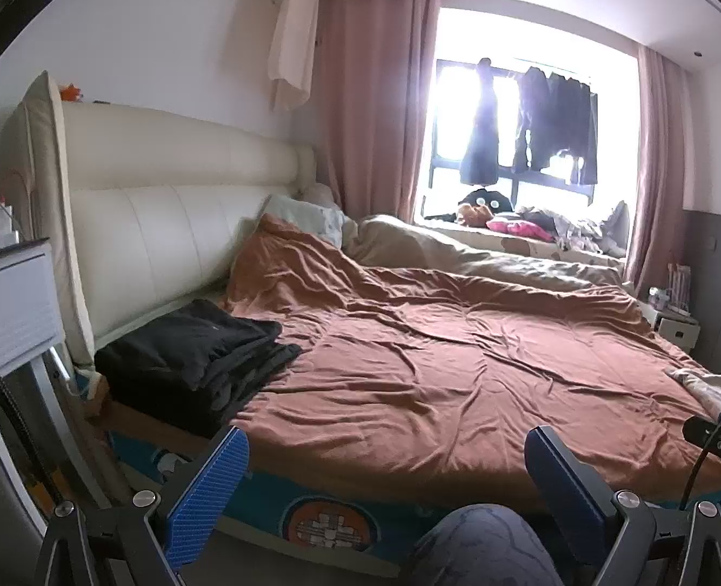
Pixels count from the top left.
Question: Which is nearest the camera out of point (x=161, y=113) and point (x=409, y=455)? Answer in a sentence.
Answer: Point (x=409, y=455) is in front.

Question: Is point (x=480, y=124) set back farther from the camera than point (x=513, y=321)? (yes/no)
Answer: yes

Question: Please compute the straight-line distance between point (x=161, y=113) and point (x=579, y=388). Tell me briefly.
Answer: Around 142.9 cm, point to point.

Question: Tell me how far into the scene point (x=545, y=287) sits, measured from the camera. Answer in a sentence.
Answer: Point (x=545, y=287) sits about 132.6 cm away.

